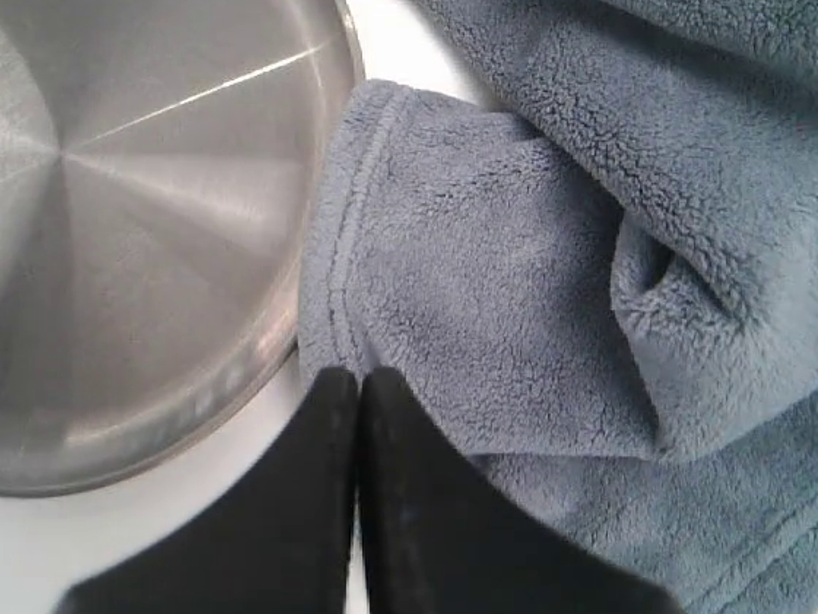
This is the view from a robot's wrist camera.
Prompt: What side-to-side motion aligns the claw with the plate at x=89, y=198? Tell me briefly.
Response: Around 4.0in left.

Prompt: At what distance from the camera does the plate at x=89, y=198 appear? Answer in a sentence.
Response: That's 11.3in.

